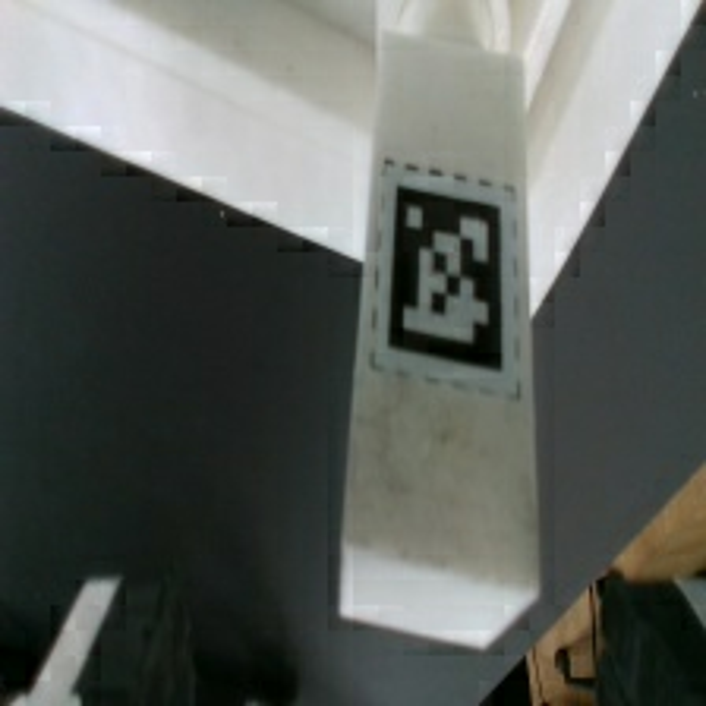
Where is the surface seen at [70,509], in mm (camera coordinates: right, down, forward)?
(-163, 51, 283)

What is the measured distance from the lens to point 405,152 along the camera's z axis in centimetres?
10.0

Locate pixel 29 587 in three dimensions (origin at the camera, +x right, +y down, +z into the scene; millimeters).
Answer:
(-215, 89, 327)

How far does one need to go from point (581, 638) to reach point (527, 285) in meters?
2.016

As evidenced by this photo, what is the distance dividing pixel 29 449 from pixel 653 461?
32.2 cm

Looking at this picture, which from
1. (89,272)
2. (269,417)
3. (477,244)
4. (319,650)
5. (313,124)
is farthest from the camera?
(319,650)

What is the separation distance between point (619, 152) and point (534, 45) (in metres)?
0.034

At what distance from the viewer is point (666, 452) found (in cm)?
25.6

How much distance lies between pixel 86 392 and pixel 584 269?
223 mm

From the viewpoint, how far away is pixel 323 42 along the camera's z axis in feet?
0.476

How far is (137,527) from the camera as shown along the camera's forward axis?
0.292m

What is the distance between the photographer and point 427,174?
0.098m

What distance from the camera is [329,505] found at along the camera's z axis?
28.0 centimetres

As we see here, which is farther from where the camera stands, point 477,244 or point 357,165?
point 357,165

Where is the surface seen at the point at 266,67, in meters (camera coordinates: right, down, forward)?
(-0.024, -0.042, 0.133)

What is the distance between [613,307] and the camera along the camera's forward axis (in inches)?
8.22

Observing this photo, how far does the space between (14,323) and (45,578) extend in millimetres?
148

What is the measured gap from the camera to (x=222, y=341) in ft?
0.721

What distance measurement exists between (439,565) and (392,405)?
0.017 metres

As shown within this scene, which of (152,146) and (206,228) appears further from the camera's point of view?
(206,228)

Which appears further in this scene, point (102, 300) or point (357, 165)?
point (102, 300)

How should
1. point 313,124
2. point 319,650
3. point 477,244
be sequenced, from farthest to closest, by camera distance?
1. point 319,650
2. point 313,124
3. point 477,244

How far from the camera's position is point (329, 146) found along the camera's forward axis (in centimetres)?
14.0
